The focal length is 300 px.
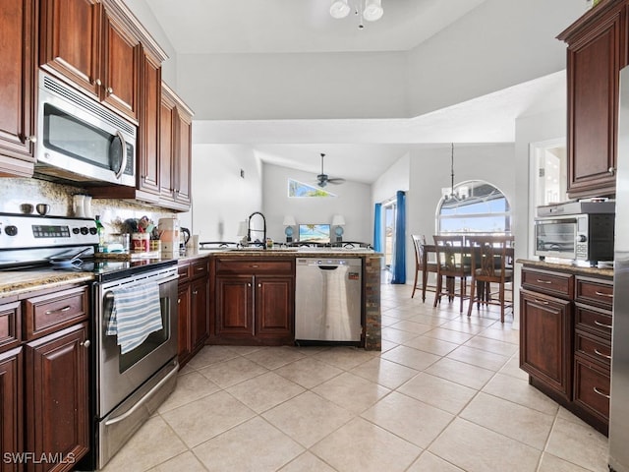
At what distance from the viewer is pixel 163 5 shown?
2.56 meters

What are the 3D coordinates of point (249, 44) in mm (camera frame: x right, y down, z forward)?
(-659, -1928, 3047)

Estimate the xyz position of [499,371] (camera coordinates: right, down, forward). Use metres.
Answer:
(1.43, 1.04, 2.32)

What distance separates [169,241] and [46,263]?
0.99m

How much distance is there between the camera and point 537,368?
6.47ft

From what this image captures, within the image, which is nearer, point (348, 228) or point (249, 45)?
point (249, 45)

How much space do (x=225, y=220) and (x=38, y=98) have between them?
4.13 metres

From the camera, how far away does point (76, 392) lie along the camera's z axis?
1.23 meters

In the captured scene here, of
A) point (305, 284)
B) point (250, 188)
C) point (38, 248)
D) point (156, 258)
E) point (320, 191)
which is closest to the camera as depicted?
point (38, 248)

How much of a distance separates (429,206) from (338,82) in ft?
12.3

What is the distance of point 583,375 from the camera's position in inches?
64.6

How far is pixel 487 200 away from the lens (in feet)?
19.4

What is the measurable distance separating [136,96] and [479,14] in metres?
2.88

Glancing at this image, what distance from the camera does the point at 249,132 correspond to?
360cm

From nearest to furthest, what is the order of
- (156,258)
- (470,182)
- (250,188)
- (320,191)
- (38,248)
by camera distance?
(38,248)
(156,258)
(470,182)
(250,188)
(320,191)

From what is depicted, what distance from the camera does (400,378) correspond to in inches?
86.3

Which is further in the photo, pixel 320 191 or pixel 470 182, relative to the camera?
pixel 320 191

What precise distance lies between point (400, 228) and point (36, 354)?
6202mm

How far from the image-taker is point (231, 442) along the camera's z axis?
149cm

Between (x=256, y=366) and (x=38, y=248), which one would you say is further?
(x=256, y=366)

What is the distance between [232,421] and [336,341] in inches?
48.4

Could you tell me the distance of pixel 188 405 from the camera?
181cm

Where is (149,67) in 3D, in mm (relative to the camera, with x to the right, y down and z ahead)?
(-1175, -1203, 2156)
